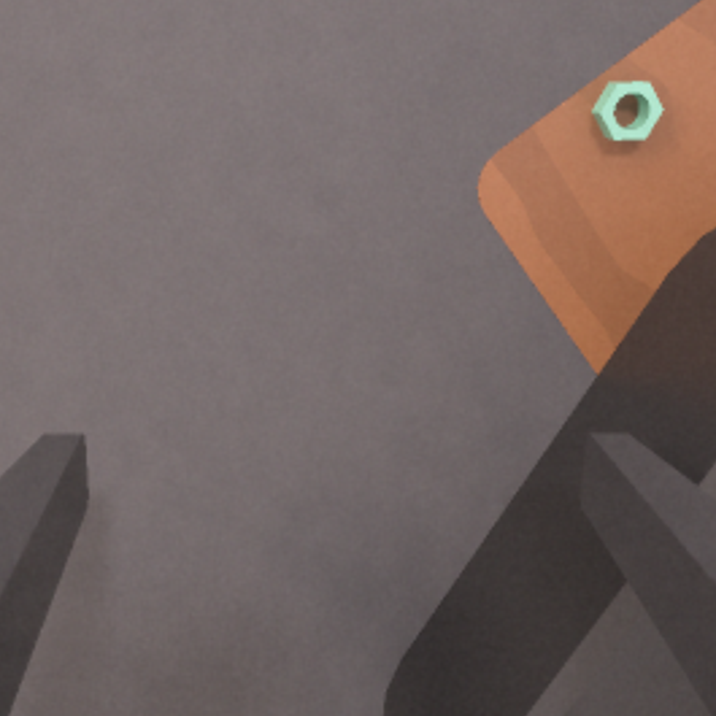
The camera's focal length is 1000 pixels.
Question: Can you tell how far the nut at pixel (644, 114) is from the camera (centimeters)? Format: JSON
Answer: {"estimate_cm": 18.3}

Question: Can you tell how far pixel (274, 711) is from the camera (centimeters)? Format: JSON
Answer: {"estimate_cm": 21.7}

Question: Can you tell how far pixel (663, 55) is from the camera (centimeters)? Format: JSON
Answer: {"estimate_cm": 18.3}

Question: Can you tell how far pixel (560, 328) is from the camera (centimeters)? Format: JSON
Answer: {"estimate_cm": 19.7}

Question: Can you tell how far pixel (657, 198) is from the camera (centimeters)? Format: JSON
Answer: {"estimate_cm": 19.1}

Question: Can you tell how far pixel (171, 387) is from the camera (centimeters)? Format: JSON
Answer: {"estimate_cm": 19.2}

